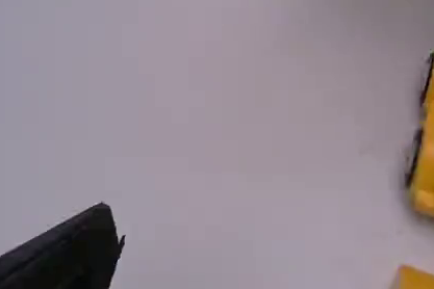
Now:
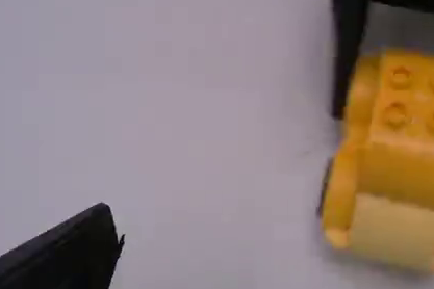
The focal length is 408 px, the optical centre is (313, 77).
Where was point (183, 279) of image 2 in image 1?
[221, 287]
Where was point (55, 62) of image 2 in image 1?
[69, 54]
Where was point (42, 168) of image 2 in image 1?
[53, 164]
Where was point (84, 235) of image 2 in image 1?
on the gripper
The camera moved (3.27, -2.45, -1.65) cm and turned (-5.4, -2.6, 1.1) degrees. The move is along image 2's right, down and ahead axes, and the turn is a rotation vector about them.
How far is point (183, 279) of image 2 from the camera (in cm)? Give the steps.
Same point in image 1: (221, 287)
Lens distortion: small
Corrected for the turn = (221, 287) rotated by (5.4, 2.6, -1.1) degrees = (247, 240)
Shift in x = 247 - 183 = 64 px
Pixels from centre = 247 - 313 = -66 px
Depth = (focal length · move right - pixels from centre · move ahead) / shift = (408 · 3.27 - (-66) · (-1.65)) / 64 = (1334.16 - 108.9) / 64 = 1225.26 / 64 = 19.1 cm
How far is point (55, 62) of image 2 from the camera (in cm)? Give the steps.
Same point in image 1: (69, 54)
Lens distortion: small
Corrected for the turn = (69, 54) rotated by (5.4, 2.6, -1.1) degrees = (91, 21)
Shift in y = 21 - 62 = -41 px
Pixels from centre = 21 - 77 = -56 px
Depth = (focal length · move down - pixels from centre · move ahead) / shift = (408 · (-2.45) - (-56) · (-1.65)) / (-41) = (-999.6 - 92.4) / (-41) = -1092 / (-41) = 26.6 cm
